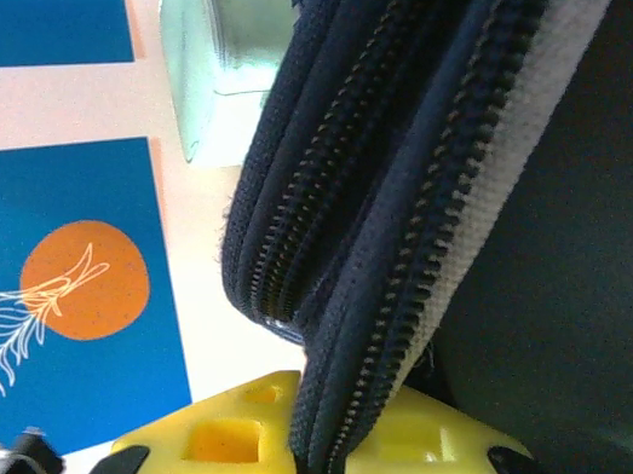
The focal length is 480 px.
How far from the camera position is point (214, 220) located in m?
0.699

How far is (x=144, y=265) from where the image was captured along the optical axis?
66.3 cm

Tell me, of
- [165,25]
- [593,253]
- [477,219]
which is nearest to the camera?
[477,219]

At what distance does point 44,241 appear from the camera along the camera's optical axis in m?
0.615

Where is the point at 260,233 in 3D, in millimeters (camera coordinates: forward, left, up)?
(77, 9, 1)

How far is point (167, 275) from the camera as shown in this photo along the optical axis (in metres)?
0.675

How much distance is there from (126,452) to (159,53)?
70.5cm

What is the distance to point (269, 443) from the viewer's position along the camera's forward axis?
6.6 cm

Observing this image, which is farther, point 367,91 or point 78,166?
point 78,166

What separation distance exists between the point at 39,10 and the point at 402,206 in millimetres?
734

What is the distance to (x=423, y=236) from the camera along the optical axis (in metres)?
0.060

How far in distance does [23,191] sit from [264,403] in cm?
65.2

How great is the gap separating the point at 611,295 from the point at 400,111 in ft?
0.178

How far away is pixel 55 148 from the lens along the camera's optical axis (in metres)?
0.621

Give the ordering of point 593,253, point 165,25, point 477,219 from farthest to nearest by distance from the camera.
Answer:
point 165,25
point 593,253
point 477,219

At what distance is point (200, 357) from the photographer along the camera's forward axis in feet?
2.271

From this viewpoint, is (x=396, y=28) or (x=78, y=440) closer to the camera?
(x=396, y=28)

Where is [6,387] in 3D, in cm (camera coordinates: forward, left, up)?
(59.8, 39.3, -19.1)

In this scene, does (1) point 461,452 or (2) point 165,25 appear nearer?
(1) point 461,452

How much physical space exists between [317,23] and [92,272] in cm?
64.9

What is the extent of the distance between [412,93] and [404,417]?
0.159 feet

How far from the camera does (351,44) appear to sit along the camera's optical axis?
0.067 meters

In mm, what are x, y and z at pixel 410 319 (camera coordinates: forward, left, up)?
(62, -12, -11)
